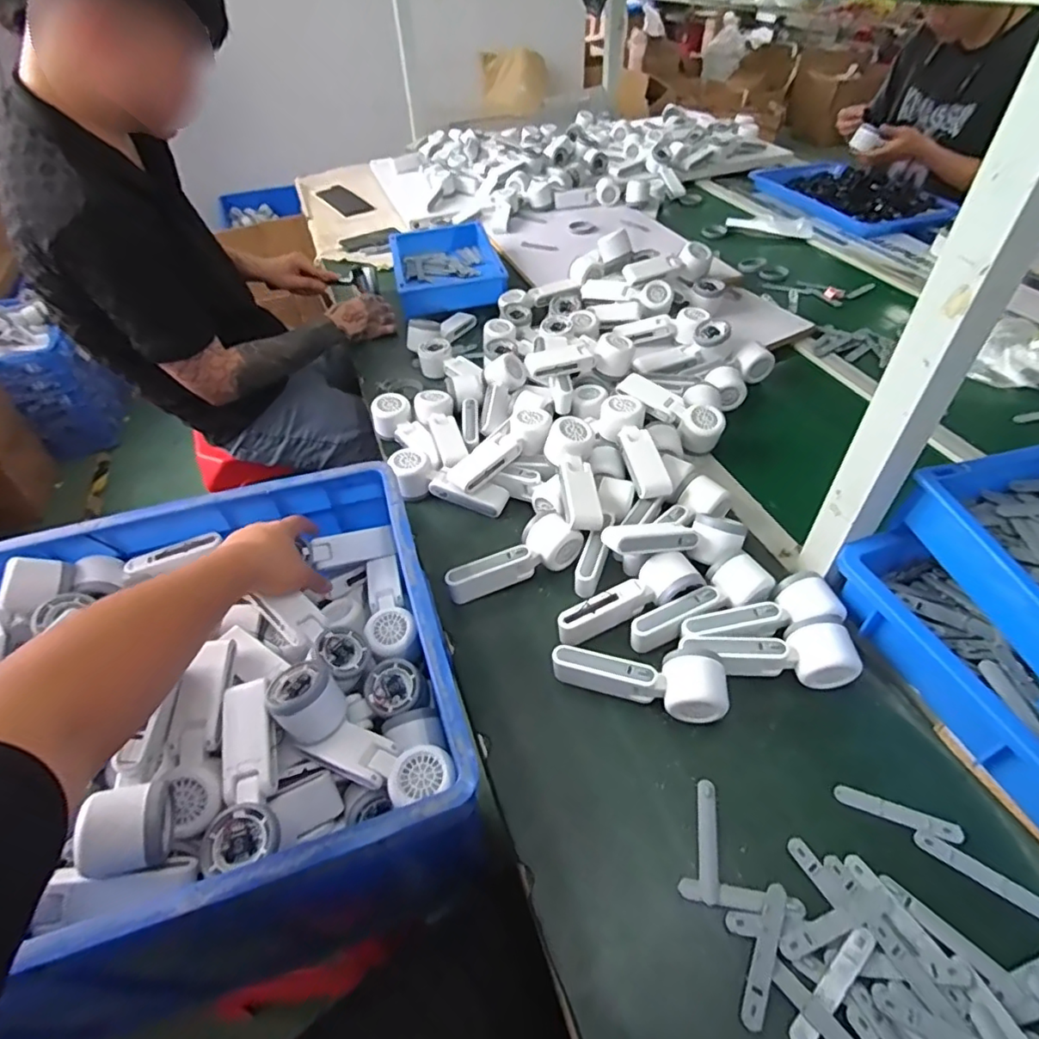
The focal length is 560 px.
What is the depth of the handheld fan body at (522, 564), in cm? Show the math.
Endpoints: (445, 584), (582, 533)
True size ≈ 17.5 cm
Apparent size = √((582 − 445)² + (584 − 533)²) = 146 px
Distance = focal length × true size / apparent size = 560 × 17.5 / 146 = 67.1 cm
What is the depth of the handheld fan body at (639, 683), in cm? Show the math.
Endpoints: (555, 677), (728, 689)
True size ≈ 17.5 cm
Apparent size = √((728 − 555)² + (689 − 677)²) = 173 px
Distance = focal length × true size / apparent size = 560 × 17.5 / 173 = 56.6 cm
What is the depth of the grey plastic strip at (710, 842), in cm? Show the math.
Endpoints: (705, 779), (710, 906)
True size ≈ 10.9 cm
Apparent size = √((710 − 705)² + (906 − 779)²) = 127 px
Distance = focal length × true size / apparent size = 560 × 10.9 / 127 = 48.1 cm
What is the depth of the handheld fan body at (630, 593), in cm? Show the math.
Endpoints: (558, 632), (693, 565)
True size ≈ 16.9 cm
Apparent size = √((693 − 558)² + (632 − 565)²) = 151 px
Distance = focal length × true size / apparent size = 560 × 16.9 / 151 = 62.7 cm
